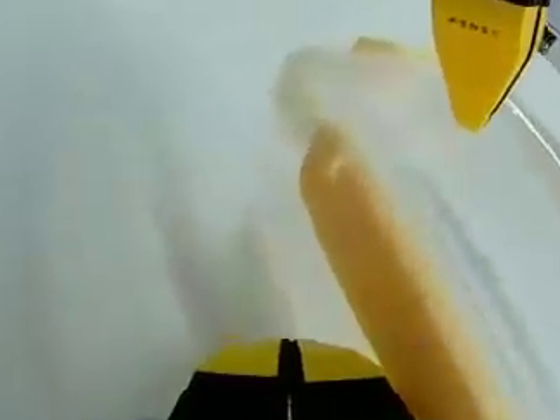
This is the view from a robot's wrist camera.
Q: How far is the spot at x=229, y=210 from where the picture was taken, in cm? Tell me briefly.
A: The spot at x=229, y=210 sits 14.2 centimetres from the camera.
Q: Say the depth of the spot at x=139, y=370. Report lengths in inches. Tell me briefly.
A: The spot at x=139, y=370 is at a depth of 3.9 inches.
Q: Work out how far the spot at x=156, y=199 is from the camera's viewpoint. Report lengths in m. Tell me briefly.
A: From the lens, the spot at x=156, y=199 is about 0.135 metres away.
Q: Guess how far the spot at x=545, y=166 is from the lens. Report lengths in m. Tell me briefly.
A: Measured from the camera, the spot at x=545, y=166 is 0.258 metres away.
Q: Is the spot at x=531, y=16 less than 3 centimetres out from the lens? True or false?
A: false
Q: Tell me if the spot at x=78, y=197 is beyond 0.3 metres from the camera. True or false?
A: false
